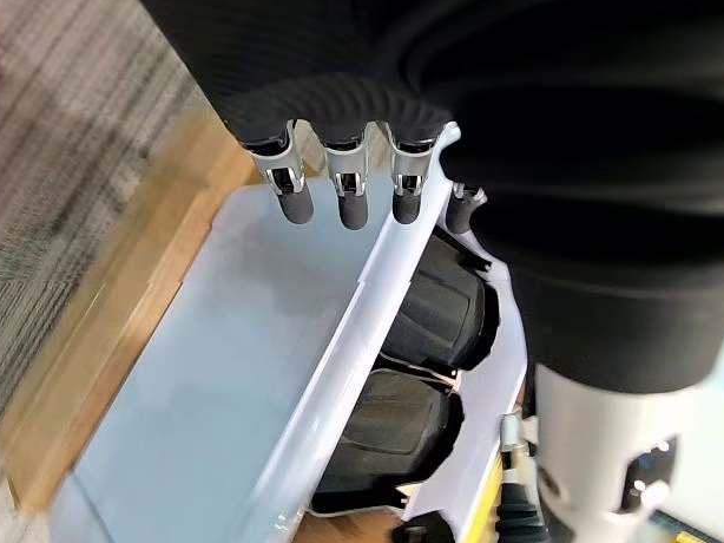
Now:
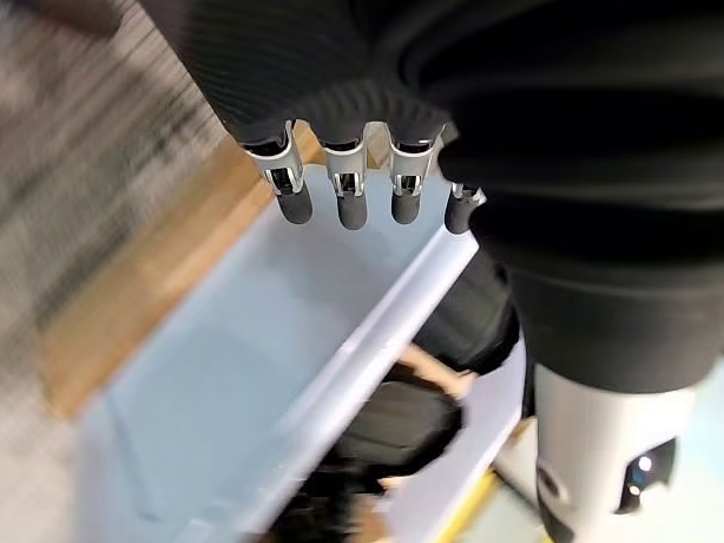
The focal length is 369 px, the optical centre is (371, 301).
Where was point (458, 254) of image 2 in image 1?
[410, 257]
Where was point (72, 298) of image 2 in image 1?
[21, 379]
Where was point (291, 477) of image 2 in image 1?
[285, 535]
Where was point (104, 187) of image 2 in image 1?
[28, 255]
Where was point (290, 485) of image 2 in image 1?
out of view
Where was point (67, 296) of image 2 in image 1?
[16, 379]
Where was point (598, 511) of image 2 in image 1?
on the gripper
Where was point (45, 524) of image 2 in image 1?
out of view
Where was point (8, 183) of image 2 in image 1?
out of view
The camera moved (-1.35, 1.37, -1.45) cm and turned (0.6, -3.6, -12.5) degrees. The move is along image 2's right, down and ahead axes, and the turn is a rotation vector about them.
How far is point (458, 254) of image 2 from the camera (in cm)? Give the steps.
In image 1: (410, 257)
Lens distortion: small
Without the rotation = (410, 257) rotated by (-0.6, 3.6, 12.5) degrees = (442, 273)
Shift in y = 273 - 254 = 19 px
Pixels from centre = 273 - 301 = -28 px
Depth = (focal length × move down - pixels from centre × move ahead) / shift = (369 × 1.37 - (-28) × (-1.45)) / 19 = (505.53 - 40.6) / 19 = 464.93 / 19 = 24.5 cm
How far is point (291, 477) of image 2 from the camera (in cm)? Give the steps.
In image 1: (285, 535)
Lens distortion: small
Without the rotation = (285, 535) rotated by (-0.6, 3.6, 12.5) degrees = (260, 515)
Shift in y = 515 - 477 = 38 px
Pixels from centre = 515 - 301 = 214 px
Depth = (focal length × move down - pixels from centre × move ahead) / shift = (369 × 1.37 - 214 × (-1.45)) / 38 = (505.53 - (-310.3)) / 38 = 815.83 / 38 = 21.5 cm
